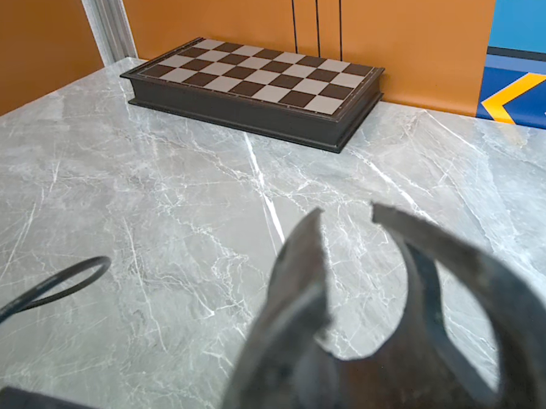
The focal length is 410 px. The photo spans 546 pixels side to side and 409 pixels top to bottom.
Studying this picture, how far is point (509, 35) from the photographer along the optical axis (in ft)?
1.448

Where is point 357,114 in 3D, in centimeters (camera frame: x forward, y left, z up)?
(49.4, -10.5, 10.5)

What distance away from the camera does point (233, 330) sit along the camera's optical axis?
0.312m

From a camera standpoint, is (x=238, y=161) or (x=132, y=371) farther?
(x=238, y=161)

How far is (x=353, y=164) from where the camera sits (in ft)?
1.450

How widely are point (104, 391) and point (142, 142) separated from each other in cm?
29.4

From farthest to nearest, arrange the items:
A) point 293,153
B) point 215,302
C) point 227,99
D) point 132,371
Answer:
point 227,99
point 293,153
point 215,302
point 132,371

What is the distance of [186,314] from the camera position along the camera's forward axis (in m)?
0.330

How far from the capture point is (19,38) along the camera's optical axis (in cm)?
65.4

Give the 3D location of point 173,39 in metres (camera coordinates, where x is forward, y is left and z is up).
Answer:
(0.722, 0.160, 0.261)

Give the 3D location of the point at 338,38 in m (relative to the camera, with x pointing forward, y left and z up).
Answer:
(0.565, -0.093, 0.222)

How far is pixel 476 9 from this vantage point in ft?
1.463

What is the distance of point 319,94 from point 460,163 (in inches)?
7.29

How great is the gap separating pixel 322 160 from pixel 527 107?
0.289 metres

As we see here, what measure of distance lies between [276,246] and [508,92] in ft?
1.201

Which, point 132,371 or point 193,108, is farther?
point 193,108

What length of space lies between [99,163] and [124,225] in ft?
0.382

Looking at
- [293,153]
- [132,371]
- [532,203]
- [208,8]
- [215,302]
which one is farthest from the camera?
[208,8]

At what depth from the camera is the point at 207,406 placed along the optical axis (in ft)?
0.905

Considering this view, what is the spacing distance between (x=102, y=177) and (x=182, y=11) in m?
0.328

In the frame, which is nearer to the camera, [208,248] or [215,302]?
[215,302]

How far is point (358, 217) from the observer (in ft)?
1.246

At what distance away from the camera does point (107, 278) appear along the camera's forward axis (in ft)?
1.212
